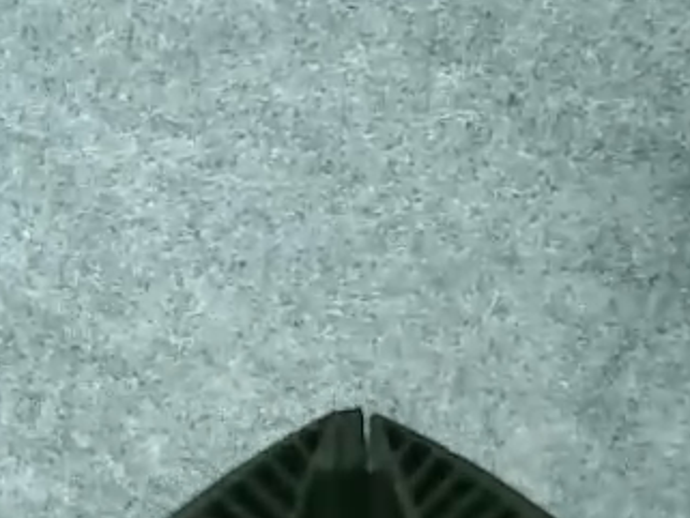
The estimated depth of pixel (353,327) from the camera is 23.1 centimetres.
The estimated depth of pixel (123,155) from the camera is 24.8 centimetres.
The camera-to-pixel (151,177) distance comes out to 24.6 centimetres.
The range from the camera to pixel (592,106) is 21.2 centimetres.
